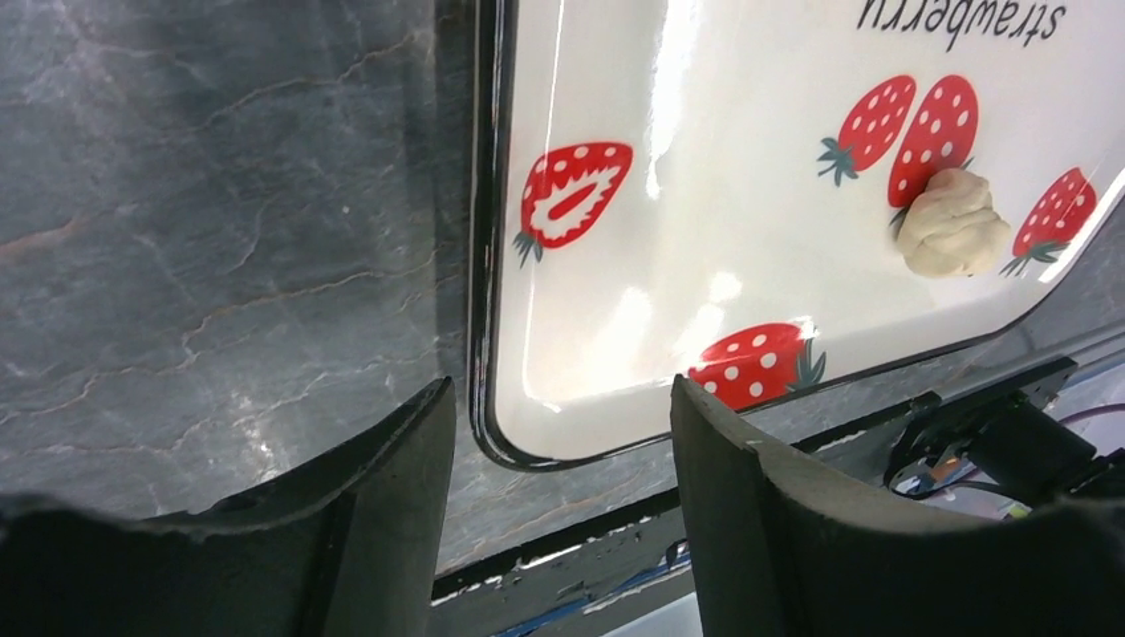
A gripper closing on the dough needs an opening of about 3.9 centimeters.
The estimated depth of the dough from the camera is 22.4 centimeters.
